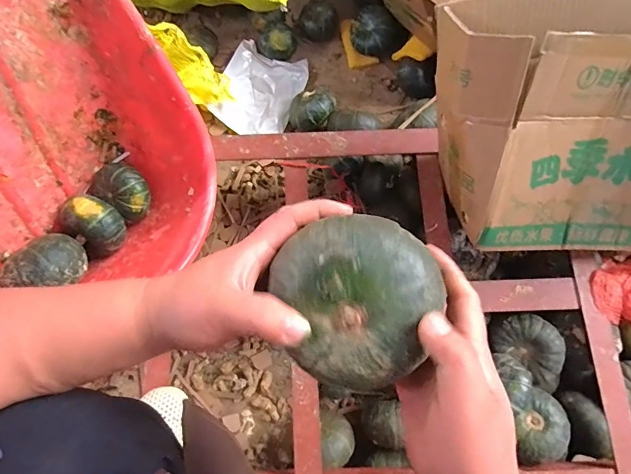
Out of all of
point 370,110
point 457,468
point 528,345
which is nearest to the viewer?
point 457,468

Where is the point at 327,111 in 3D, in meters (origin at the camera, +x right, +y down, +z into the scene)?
(0.023, -0.261, 0.849)

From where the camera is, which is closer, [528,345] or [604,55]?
[604,55]

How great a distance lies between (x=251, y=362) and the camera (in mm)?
753

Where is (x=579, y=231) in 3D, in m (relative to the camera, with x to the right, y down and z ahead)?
(0.400, -0.007, 0.634)

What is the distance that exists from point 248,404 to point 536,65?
2.253 ft

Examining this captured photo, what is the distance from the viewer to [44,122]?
0.560 m

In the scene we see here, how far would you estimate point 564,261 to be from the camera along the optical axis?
2.287 feet

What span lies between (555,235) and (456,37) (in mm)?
331

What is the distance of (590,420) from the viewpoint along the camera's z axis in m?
0.658

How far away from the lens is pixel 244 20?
1.027 meters

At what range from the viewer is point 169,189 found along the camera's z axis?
68.2cm

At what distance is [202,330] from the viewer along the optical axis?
0.233 m

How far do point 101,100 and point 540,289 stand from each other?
75.8 centimetres

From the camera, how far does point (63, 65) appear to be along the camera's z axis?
54.2 cm

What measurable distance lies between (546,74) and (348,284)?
0.445 meters

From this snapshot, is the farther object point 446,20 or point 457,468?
point 446,20

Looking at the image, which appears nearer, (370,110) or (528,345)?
(528,345)

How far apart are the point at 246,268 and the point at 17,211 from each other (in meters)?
0.527

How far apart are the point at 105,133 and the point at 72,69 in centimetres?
11.4

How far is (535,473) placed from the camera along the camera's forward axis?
59.4 centimetres

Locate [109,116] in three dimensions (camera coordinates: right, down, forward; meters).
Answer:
(-0.331, -0.192, 0.639)

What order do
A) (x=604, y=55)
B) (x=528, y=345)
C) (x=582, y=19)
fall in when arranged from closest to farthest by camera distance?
(x=604, y=55), (x=582, y=19), (x=528, y=345)
